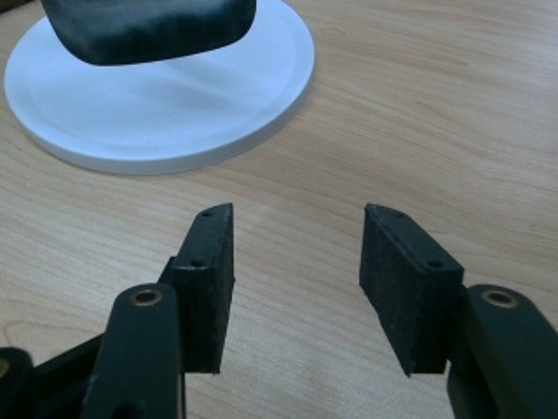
### Taking depth into account, what's the distance between the surface at (400, 379) and the surface at (506, 191)? Use m. Round it. Number only.
0.12

### The surface at (267, 357) is how far from the surface at (518, 156)? Use m. Round it. Number only.
0.19

### Between the surface at (243, 384) and the surface at (35, 30), how far is it? Use m. Round it. Number only.
0.28

### What's the distance from my viewpoint to the surface at (35, 30)? Use m. Round it. Number only.
0.27

### For this image, is the surface at (400, 379) less than 0.06 m away from the camera? True or false?
false

### closest to cam between the surface at (267, 357) and the surface at (506, 191)?
surface at (267, 357)

